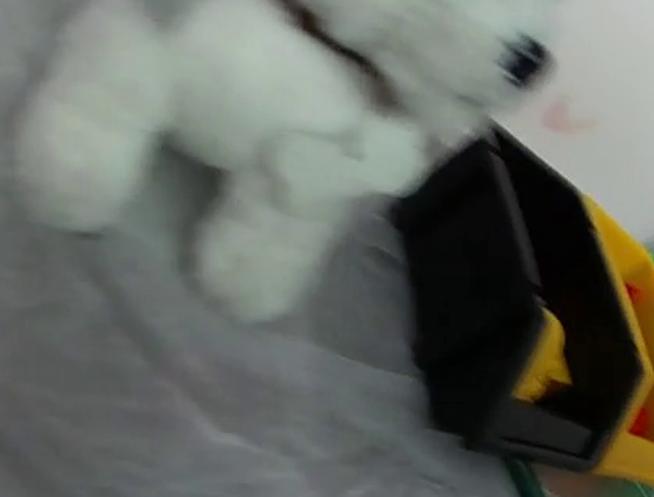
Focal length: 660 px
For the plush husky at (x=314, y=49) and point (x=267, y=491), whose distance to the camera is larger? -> point (x=267, y=491)
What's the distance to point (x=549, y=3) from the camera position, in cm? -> 17.6 centimetres
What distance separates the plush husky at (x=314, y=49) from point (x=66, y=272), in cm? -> 11.7 centimetres
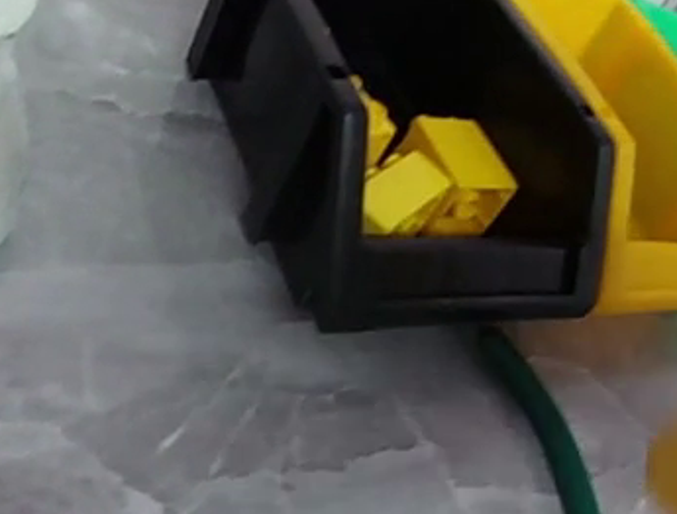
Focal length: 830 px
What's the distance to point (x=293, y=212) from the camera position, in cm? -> 27.5 centimetres
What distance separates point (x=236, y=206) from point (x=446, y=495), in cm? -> 12.8 centimetres
